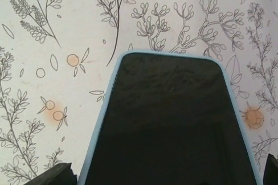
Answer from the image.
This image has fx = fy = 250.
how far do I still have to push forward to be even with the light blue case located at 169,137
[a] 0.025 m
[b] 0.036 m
[a] 0.025 m
